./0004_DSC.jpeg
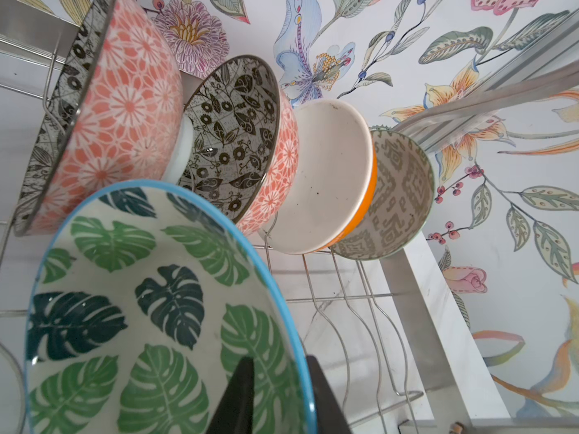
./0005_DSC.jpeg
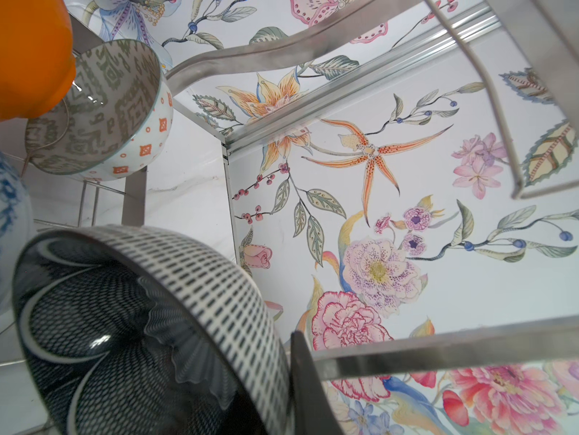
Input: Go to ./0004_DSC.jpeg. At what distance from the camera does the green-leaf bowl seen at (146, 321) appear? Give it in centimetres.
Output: ~12 centimeters.
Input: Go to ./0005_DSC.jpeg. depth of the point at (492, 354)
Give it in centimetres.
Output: ~10 centimeters.
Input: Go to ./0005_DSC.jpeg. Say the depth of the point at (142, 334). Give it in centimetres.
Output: ~12 centimeters.
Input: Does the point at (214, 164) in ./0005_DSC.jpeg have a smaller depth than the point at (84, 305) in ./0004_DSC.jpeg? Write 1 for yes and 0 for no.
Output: 0
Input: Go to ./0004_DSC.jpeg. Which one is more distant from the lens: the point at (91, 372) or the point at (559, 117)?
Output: The point at (559, 117).
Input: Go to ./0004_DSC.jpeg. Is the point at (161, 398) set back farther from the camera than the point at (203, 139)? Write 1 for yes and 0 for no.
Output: 0
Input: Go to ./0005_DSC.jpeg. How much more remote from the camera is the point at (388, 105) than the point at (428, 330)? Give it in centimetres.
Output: ~8 centimeters.
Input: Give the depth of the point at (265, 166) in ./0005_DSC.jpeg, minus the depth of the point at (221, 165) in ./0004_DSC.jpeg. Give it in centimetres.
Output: 33 centimeters.
